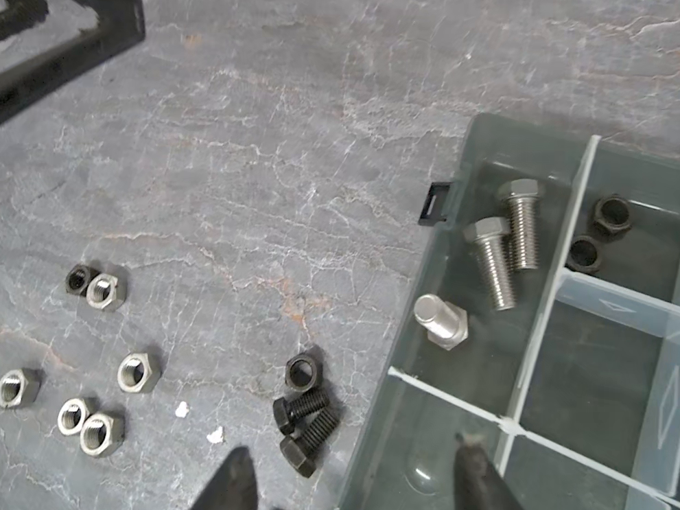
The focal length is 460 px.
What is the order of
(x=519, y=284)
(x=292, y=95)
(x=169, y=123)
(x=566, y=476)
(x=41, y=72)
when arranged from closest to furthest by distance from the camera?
(x=41, y=72)
(x=566, y=476)
(x=519, y=284)
(x=292, y=95)
(x=169, y=123)

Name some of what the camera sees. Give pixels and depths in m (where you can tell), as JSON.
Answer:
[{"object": "grey organizer box", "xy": [475, 134]}, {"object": "black nut", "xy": [303, 368], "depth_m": 0.301}]

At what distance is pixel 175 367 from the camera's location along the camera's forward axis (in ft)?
1.076

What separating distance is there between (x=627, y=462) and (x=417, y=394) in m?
0.109

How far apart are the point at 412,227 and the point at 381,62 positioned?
0.130 metres

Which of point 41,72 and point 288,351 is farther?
point 288,351

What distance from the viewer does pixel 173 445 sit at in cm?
31.3

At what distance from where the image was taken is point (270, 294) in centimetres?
32.4

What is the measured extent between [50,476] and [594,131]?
421mm

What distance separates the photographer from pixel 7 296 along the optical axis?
15.07 inches

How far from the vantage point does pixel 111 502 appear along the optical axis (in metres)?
0.314

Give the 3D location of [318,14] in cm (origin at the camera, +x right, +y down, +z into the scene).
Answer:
(-1.8, -19.2, 38.1)

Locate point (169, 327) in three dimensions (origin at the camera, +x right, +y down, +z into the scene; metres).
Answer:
(-0.121, 0.046, 0.337)

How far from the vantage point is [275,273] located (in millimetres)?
327

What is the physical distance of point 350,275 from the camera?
31.2 centimetres

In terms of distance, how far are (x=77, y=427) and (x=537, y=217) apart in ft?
1.069

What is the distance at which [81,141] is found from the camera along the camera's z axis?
16.12 inches

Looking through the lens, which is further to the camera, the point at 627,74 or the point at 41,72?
the point at 627,74
